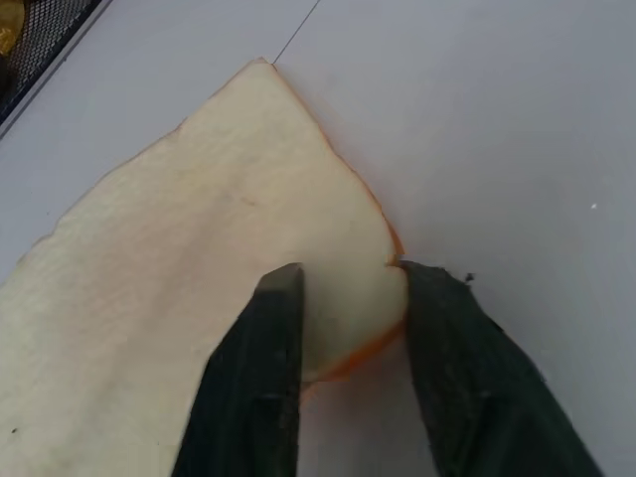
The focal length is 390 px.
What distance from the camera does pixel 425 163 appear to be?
0.11 m

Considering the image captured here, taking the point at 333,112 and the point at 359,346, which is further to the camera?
the point at 333,112

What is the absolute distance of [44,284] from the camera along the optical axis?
14.9cm

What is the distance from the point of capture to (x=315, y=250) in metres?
0.10

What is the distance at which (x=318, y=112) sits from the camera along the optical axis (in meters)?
0.13

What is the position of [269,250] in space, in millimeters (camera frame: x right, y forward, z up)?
(-13, 113, -3)

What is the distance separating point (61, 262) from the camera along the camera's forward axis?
149mm

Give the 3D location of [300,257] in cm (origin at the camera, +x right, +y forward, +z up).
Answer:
(-0.4, 10.6, -0.4)

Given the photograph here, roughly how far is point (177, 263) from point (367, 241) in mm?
64

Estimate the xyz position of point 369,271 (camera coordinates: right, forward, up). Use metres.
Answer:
(0.013, 0.096, -0.007)

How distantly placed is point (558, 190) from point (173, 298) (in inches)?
4.41

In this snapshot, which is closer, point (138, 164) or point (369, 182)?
point (369, 182)

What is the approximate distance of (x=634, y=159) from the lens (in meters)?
0.09

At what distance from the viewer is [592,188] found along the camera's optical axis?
92 mm

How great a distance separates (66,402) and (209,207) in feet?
0.26

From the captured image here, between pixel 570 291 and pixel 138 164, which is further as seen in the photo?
pixel 138 164

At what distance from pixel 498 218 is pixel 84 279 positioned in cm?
13.8

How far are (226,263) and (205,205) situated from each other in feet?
0.08

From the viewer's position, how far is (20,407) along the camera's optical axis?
134mm

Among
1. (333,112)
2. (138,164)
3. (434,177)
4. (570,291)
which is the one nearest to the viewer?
(570,291)

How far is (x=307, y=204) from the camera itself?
112mm

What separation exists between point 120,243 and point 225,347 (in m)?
0.09

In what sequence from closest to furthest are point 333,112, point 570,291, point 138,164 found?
point 570,291, point 333,112, point 138,164
